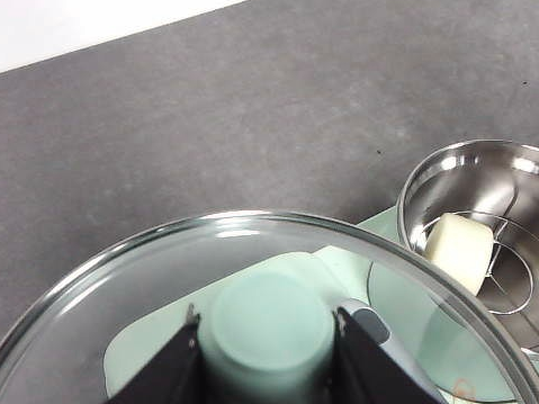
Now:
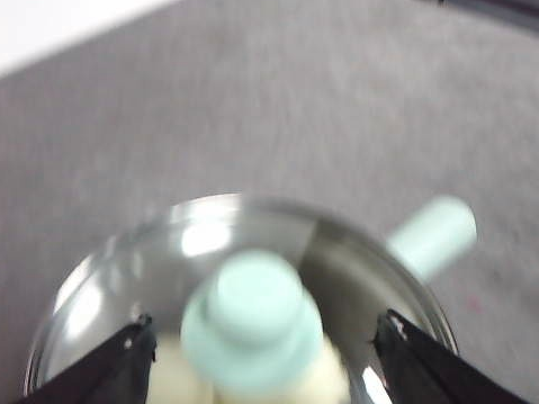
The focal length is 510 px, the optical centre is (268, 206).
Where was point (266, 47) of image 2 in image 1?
[516, 13]
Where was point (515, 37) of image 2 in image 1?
out of view
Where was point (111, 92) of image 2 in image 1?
[379, 25]
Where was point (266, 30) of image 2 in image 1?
out of view
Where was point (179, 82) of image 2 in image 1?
[435, 29]
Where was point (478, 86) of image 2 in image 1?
out of view
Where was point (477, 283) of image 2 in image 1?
out of view
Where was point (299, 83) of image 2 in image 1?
out of view
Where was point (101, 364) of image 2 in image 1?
on the gripper
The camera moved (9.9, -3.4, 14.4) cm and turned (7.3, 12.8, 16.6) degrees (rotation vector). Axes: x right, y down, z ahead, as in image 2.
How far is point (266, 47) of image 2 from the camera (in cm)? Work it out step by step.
In image 1: (516, 13)
Lens distortion: small
Without the rotation = (516, 13) rotated by (-7.3, -12.8, -16.6) degrees = (333, 53)
Parallax in x = 333 - 266 = 67 px
Pixels from centre = 333 - 268 = 65 px
Depth = (focal length * move right - pixels from centre * move ahead) / parallax = (510 * 9.9 - 65 * 14.4) / 67 = (5049 - 936) / 67 = 4113 / 67 = 61.4 cm
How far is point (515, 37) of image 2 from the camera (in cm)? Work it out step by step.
In image 1: out of view, so can't triangulate
Depth by eye ≈ 66.9 cm
